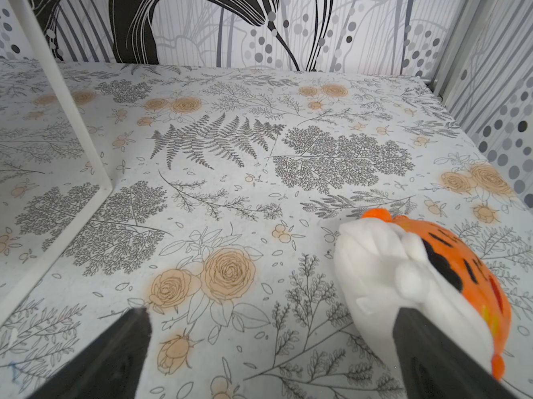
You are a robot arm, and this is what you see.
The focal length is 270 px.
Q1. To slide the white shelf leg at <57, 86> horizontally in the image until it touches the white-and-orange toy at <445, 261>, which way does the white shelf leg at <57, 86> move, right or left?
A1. right

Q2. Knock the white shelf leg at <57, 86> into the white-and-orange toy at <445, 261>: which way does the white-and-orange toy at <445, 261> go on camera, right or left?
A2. right

